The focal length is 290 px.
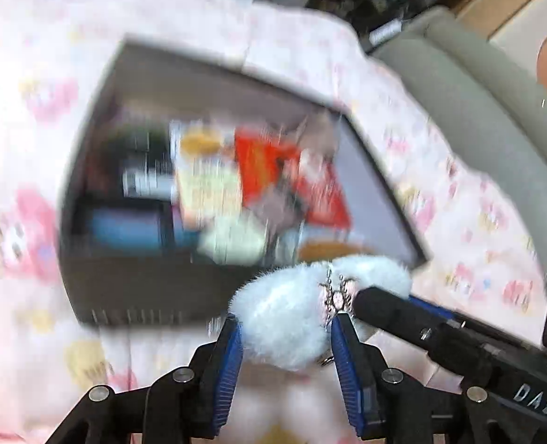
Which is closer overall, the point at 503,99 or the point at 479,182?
the point at 479,182

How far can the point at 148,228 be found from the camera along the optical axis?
19.6cm

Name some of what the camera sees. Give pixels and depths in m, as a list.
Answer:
- white fluffy charm [288, 312]: 0.123 m

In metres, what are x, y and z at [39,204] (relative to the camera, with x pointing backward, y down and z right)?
(-0.195, -0.022, -0.208)

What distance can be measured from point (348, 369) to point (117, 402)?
0.244ft

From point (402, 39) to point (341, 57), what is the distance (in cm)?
62.5

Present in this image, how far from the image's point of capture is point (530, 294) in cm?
38.1

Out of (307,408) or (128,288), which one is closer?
(128,288)

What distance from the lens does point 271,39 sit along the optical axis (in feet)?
2.348

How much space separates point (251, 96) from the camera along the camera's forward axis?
12.46 inches

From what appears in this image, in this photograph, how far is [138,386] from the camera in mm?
166

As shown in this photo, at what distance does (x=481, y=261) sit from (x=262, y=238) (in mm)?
441

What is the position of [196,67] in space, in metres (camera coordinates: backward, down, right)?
(-0.268, -0.164, -0.082)

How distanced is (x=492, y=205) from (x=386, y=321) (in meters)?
0.582

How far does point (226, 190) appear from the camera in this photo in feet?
0.832

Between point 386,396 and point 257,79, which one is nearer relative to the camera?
point 386,396

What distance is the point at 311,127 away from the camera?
1.192ft

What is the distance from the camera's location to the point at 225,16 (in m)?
0.682
